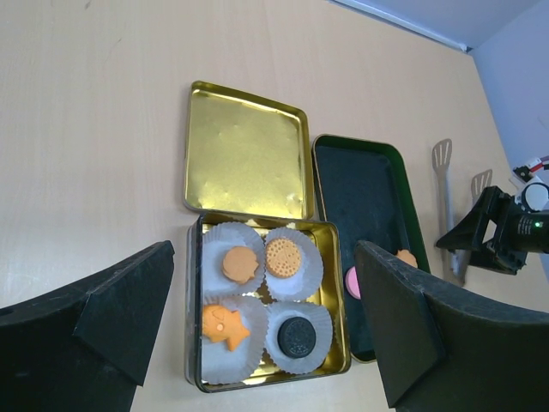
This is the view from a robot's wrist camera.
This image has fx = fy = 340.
**To reach the black tray at (x=361, y=180) from the image centre, should the gripper move away from or towards the image's left edge?**
Away from.

**Taking image rows numbered from the bottom, is the row of the tan cookie at (x=283, y=252) minus the row of the paper cup at (x=224, y=366) positive or negative?**
Positive.

**A graduated filter darkens the photo progressively toward its top edge. Which of the paper cup at (x=224, y=366) or the tan cookie at (x=283, y=252) gets darkened more?**
The tan cookie.

